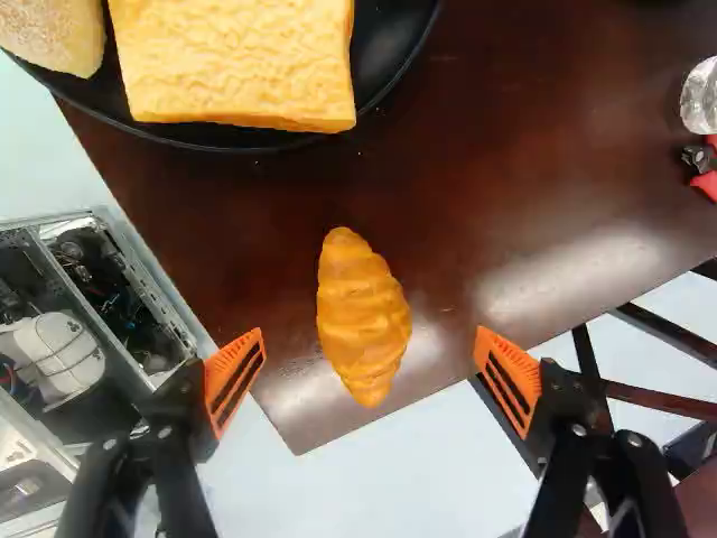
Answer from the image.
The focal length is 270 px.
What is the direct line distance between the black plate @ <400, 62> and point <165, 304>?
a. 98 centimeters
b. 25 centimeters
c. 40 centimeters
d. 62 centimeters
a. 98 centimeters
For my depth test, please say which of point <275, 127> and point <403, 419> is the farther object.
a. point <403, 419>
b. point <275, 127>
a. point <403, 419>
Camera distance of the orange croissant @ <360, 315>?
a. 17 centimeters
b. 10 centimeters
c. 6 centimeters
a. 17 centimeters
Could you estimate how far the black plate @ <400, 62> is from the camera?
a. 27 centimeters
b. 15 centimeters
b. 15 centimeters
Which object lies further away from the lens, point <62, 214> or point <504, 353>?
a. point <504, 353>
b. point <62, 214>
b. point <62, 214>
